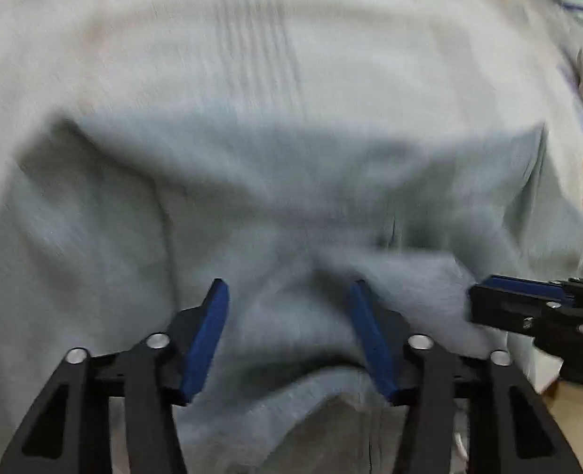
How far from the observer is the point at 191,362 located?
75mm

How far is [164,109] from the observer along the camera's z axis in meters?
0.146

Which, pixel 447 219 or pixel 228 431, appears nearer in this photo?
pixel 228 431

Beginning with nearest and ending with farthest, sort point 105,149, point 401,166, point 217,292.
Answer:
point 217,292 < point 105,149 < point 401,166

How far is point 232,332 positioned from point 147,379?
92 millimetres

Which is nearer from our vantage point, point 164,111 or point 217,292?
point 217,292

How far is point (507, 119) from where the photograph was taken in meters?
0.228

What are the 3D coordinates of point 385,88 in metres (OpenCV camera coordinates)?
(0.071, -0.110, 0.189)

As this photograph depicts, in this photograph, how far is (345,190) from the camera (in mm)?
168

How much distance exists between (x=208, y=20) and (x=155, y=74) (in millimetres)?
57

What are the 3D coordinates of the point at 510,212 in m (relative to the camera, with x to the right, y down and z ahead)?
(0.202, -0.018, 0.212)

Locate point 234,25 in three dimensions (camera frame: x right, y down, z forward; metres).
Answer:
(-0.041, -0.148, 0.163)

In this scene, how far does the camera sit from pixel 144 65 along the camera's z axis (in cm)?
14.8

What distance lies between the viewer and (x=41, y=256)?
124 millimetres

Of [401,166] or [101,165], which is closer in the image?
[101,165]

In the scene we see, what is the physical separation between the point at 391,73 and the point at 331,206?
12.6 centimetres

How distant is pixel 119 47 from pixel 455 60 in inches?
11.59

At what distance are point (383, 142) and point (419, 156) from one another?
1.10 inches

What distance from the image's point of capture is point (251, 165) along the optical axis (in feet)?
0.511

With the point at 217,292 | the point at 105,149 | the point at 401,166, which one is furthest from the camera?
the point at 401,166

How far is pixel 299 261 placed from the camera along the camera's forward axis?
0.165 m

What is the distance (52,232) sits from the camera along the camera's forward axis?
0.413ft

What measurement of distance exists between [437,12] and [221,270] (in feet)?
1.074
